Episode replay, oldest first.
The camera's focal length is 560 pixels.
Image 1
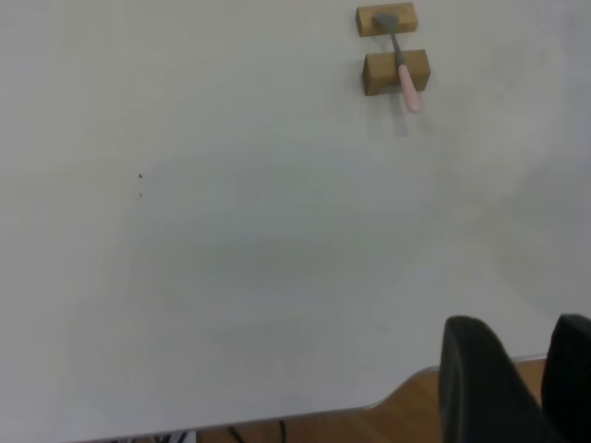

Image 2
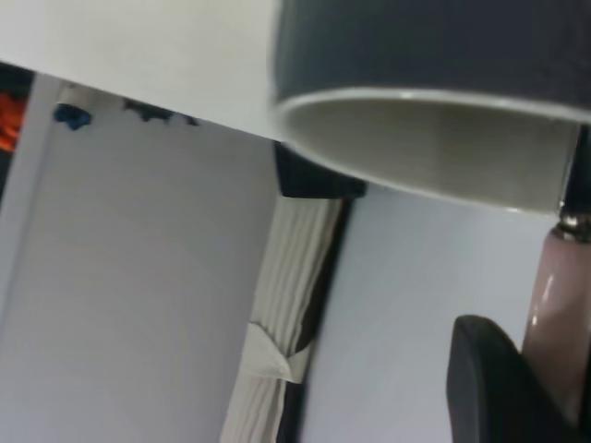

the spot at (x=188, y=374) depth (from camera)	136.1 centimeters
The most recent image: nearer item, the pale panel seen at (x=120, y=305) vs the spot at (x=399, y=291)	the spot at (x=399, y=291)
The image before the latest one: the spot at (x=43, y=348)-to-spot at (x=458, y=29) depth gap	15.9 centimeters
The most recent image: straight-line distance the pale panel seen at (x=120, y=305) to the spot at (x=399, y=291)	75.8 centimeters
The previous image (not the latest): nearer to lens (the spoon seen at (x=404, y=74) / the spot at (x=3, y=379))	the spot at (x=3, y=379)
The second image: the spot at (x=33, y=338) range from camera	128.1 centimeters
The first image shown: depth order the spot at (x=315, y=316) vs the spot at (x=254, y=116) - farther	the spot at (x=254, y=116)
